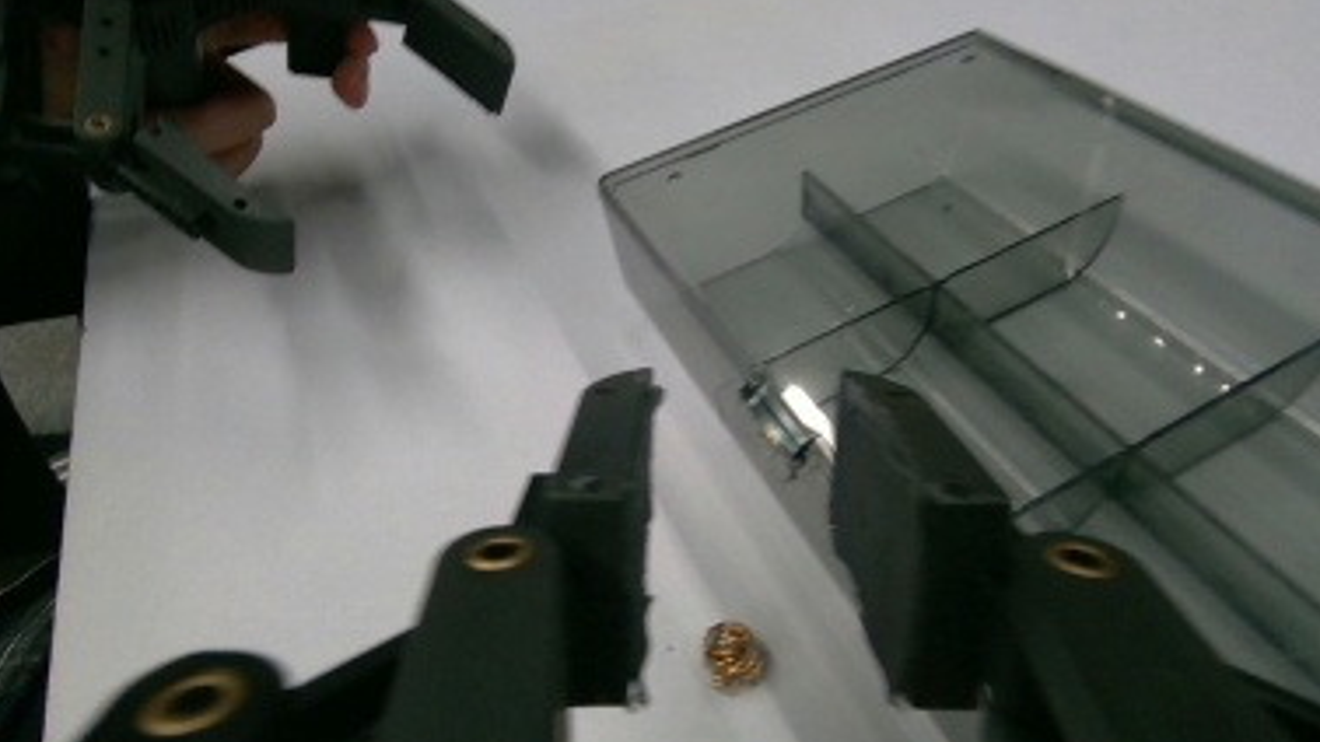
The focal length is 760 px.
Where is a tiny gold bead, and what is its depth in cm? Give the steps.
Position in the image: (733, 649)
Opposite edges: (737, 624), (737, 691)
Span in pixels = 691 - 624 = 67 px
Actual span ≈ 1.3 cm
Depth = focal length · actual span / span in pixels = 760 · 1.3 / 67 = 14.7 cm
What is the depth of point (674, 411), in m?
0.20
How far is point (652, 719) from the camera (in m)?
0.15
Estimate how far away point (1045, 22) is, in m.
0.32
